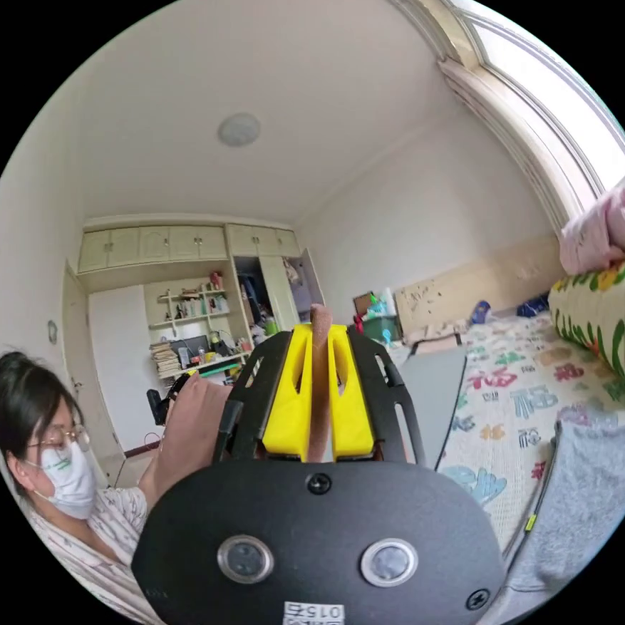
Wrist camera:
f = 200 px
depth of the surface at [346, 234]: 3.97 meters
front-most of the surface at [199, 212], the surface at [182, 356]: The surface at [182, 356]
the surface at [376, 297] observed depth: 3.44 meters
